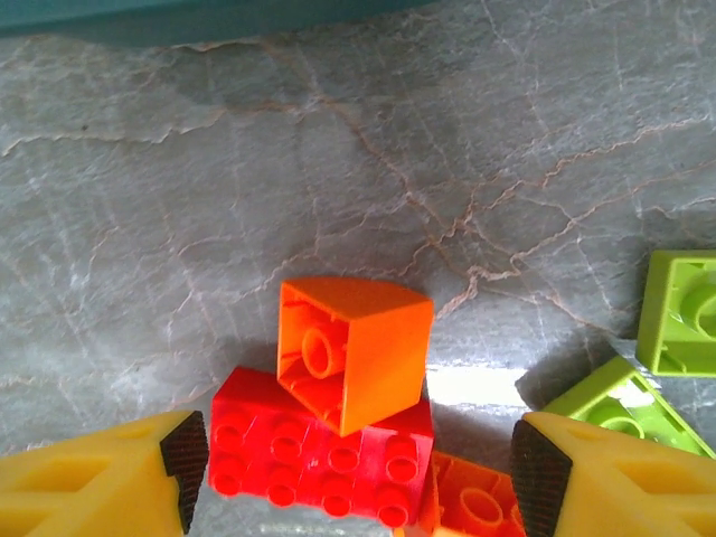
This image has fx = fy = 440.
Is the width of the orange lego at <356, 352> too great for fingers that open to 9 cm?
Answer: nope
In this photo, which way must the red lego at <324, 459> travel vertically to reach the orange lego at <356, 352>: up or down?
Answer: up
